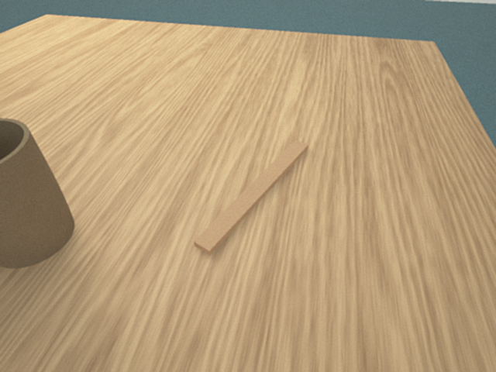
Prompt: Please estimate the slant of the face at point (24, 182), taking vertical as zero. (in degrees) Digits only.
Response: 0

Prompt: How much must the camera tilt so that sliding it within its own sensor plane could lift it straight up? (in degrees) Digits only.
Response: 43

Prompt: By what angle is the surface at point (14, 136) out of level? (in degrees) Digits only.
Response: 90

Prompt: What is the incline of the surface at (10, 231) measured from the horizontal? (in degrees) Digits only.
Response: 88

